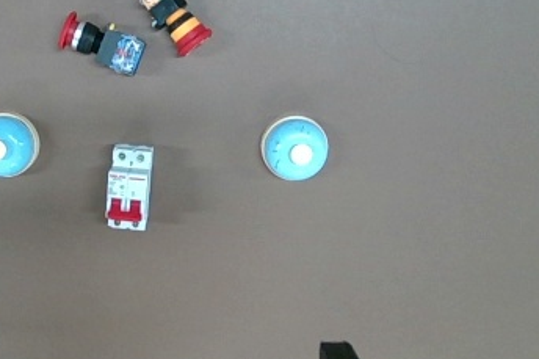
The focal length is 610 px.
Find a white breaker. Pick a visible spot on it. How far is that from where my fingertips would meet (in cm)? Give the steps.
Where the fingertips would meet: pixel (140, 355), depth ≈ 16.4 cm
White breaker: pixel (130, 174), depth ≈ 54.8 cm
Ahead = object depth - fingertip depth = 54.8 - 16.4 = 38.4 cm
Right of the fingertips ≈ -3.4 cm
Down from the fingertips ≈ -2.3 cm
Distance = √(ahead² + right² + down²) = √(38.4² + (-3.4)² + (-2.3)²) = 38.6 cm
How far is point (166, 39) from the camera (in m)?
0.589
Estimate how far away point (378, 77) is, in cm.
58.9
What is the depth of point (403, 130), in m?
0.597
